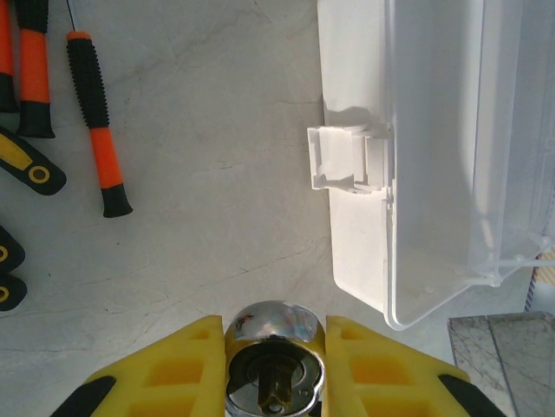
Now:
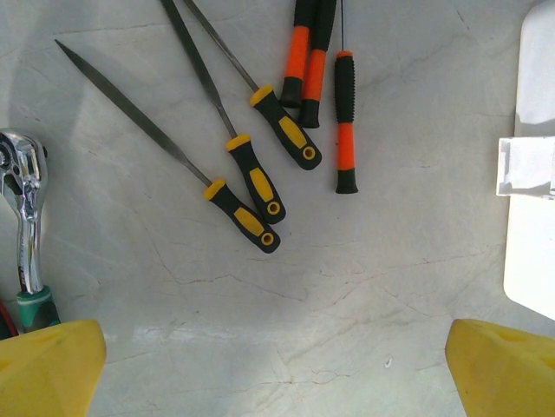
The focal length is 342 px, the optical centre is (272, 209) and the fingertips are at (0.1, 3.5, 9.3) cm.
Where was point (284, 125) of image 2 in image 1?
out of view
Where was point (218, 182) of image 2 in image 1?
out of view
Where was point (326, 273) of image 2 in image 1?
[115, 310]
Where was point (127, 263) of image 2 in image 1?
out of view
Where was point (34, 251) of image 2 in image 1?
out of view
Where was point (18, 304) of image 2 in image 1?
out of view
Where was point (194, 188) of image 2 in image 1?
out of view
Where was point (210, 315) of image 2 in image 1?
out of view
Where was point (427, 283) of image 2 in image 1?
[250, 293]
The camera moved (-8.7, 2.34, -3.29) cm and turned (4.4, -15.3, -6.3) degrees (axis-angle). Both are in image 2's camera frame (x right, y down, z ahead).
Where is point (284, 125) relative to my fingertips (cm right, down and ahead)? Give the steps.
In image 1: out of view, so can't triangulate
Depth ~ 21.5 cm
Right of the camera = (x - centre x) * depth / focal length = (284 - 272) * 21.5 / 342 = 0.8 cm
Down from the camera = (y - centre y) * depth / focal length = (125 - 209) * 21.5 / 342 = -5.3 cm
From the fingertips = (right, down, depth) - fingertips = (0.8, -5.3, 21.5) - (0.1, 3.5, 9.3) = (0.7, -8.8, 12.2) cm
Between the fingers? no
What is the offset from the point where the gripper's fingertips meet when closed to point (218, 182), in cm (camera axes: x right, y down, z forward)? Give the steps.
In image 1: out of view, so can't triangulate
Depth ~ 21.3 cm
Right of the camera = (x - centre x) * depth / focal length = (218 - 272) * 21.3 / 342 = -3.4 cm
Down from the camera = (y - centre y) * depth / focal length = (182 - 209) * 21.3 / 342 = -1.7 cm
From the fingertips = (right, down, depth) - fingertips = (-3.4, -1.7, 21.3) - (0.1, 3.5, 9.3) = (-3.5, -5.2, 12.0) cm
Between the fingers? no
